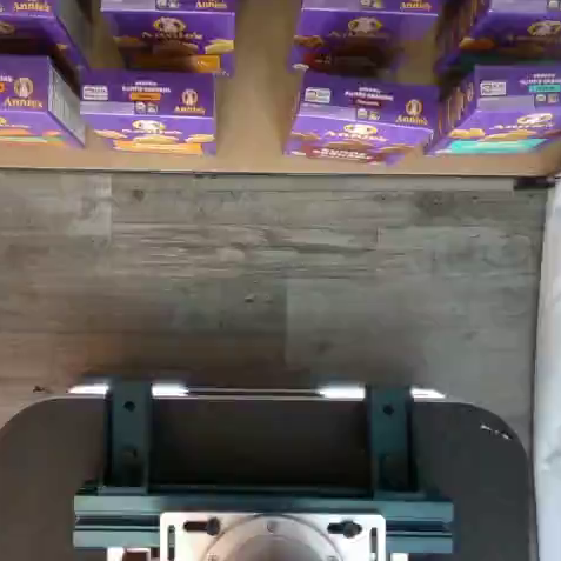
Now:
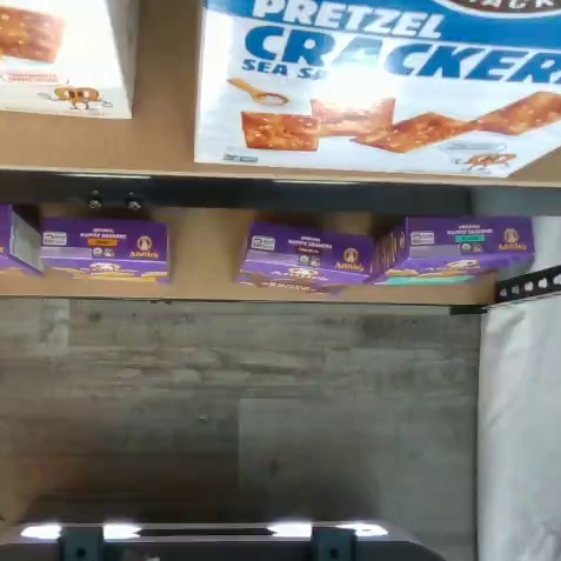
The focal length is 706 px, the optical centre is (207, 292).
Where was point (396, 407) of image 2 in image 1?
[452, 287]
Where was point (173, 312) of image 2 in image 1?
[218, 188]
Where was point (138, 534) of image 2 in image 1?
[185, 394]
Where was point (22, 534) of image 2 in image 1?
[70, 391]
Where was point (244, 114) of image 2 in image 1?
out of view
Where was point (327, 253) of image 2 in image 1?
[388, 105]
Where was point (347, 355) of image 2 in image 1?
[401, 233]
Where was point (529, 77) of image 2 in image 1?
out of view
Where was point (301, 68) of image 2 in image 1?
out of view
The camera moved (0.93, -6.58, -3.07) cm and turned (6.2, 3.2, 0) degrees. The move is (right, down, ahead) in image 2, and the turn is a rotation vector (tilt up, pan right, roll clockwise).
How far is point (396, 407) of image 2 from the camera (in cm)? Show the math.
Match in image 1: (452, 287)
Lens distortion: small
Corrected for the turn = (452, 287) rotated by (-6.2, -3.2, 0) degrees = (410, 363)
Parallax in y = 363 − 407 = -44 px
Pixels from centre = 363 − 292 = 71 px
Depth = (focal length × move down − pixels from centre × move ahead) / parallax = (706 × (-6.58) − 71 × (-3.07)) / (-44) = (-4645.48 − (-217.97)) / (-44) = -4427.51 / (-44) = 100.6 cm
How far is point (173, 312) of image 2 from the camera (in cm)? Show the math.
Match in image 1: (218, 188)
Lens distortion: small
Corrected for the turn = (218, 188) rotated by (-6.2, -3.2, 0) degrees = (179, 265)
Parallax in y = 265 − 312 = -47 px
Pixels from centre = 265 − 292 = -27 px
Depth = (focal length × move down − pixels from centre × move ahead) / parallax = (706 × (-6.58) − (-27) × (-3.07)) / (-47) = (-4645.48 − 82.89) / (-47) = -4728.37 / (-47) = 100.6 cm
